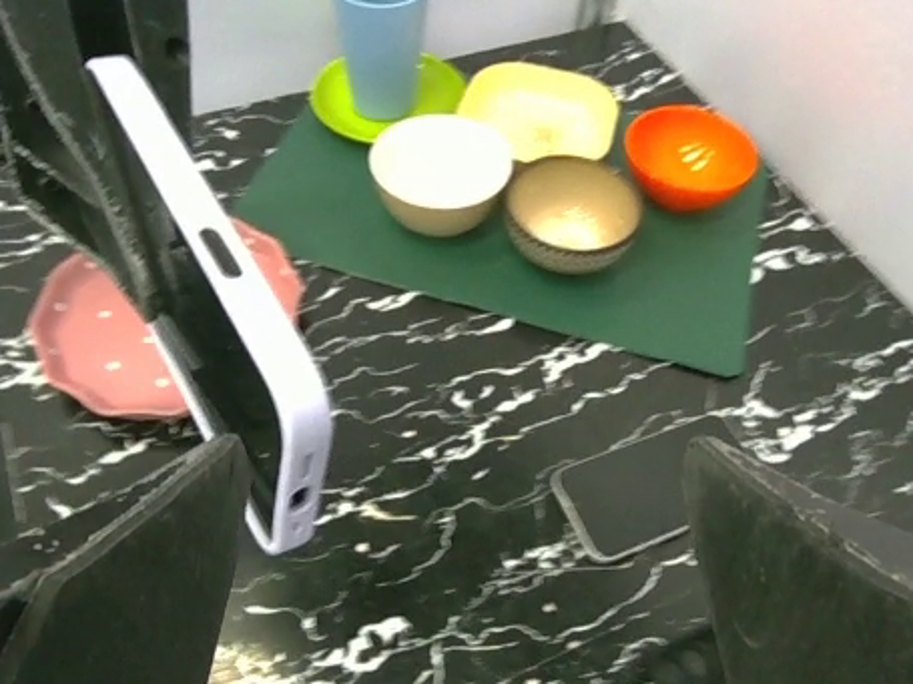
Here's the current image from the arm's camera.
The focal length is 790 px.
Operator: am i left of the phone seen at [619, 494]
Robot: yes
